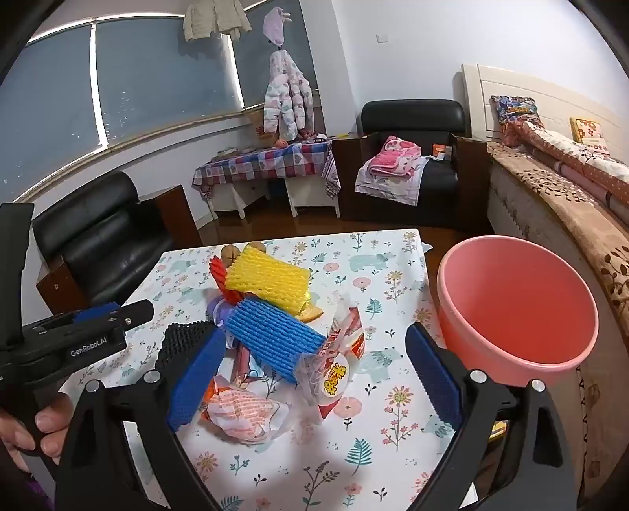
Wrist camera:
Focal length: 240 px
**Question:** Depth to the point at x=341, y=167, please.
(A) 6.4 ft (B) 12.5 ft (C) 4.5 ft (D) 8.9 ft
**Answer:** C

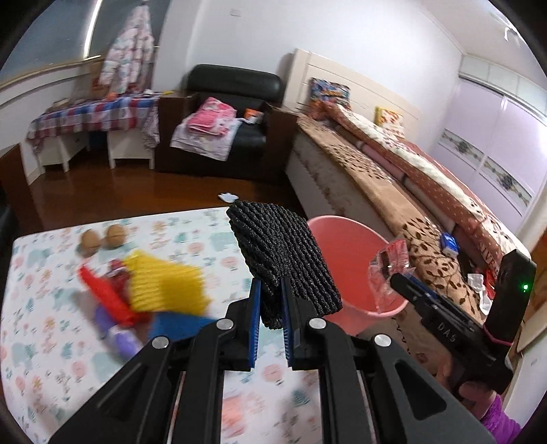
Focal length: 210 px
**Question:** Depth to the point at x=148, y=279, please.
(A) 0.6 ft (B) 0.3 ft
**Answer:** A

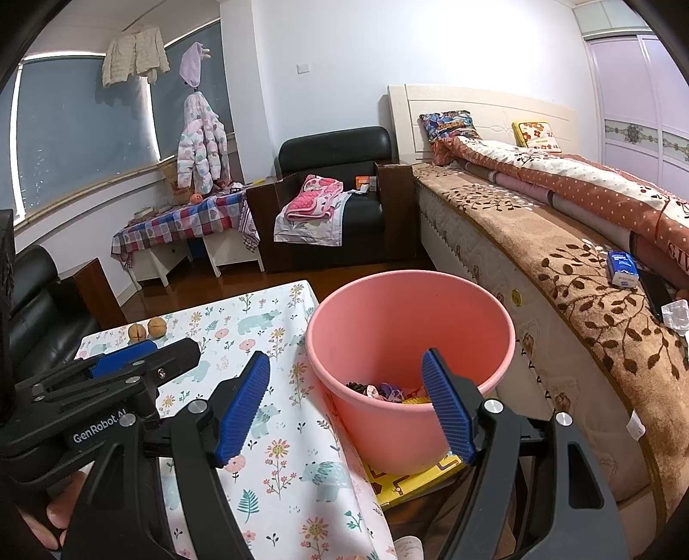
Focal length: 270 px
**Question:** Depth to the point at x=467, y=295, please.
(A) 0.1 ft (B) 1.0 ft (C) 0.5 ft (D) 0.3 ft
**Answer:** B

